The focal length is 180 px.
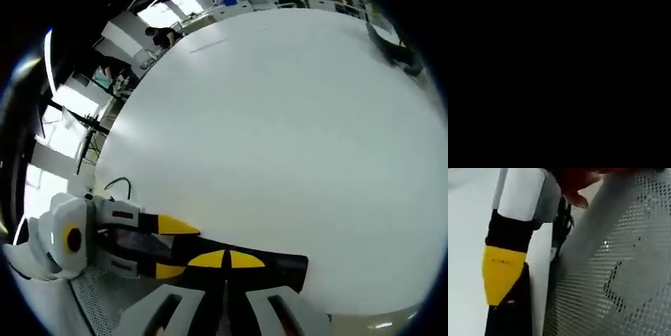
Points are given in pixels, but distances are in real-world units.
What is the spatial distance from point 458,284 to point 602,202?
0.17 metres

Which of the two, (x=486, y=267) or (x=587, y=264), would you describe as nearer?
(x=486, y=267)

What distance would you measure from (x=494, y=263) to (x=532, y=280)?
9.6 cm

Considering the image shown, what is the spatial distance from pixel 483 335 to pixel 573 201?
0.14m

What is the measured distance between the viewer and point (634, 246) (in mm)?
131

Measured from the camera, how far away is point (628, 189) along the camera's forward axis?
0.15m

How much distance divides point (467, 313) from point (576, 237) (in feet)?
0.45

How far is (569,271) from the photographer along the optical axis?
191mm

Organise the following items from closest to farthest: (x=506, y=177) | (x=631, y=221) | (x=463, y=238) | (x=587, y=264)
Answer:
(x=506, y=177) < (x=631, y=221) < (x=587, y=264) < (x=463, y=238)

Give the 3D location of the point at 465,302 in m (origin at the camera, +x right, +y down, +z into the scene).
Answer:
(-0.088, 0.047, 0.153)

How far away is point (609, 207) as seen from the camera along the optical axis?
0.17 m

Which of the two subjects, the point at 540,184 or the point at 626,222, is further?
the point at 626,222

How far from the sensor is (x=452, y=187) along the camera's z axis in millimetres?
555

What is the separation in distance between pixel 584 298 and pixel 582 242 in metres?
0.06

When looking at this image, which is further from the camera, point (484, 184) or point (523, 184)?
point (484, 184)

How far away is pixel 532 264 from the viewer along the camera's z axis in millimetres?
220

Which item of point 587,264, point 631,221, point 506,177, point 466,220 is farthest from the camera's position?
point 466,220

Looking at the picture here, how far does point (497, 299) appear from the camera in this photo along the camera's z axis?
0.12 meters

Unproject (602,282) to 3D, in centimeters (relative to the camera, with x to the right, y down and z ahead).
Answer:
(3.5, 2.3, 14.7)

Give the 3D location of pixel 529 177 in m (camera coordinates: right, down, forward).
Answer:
(-0.013, -0.038, 0.087)

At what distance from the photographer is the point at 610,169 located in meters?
0.14

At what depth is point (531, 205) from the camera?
0.304 feet

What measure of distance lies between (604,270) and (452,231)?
0.25 metres
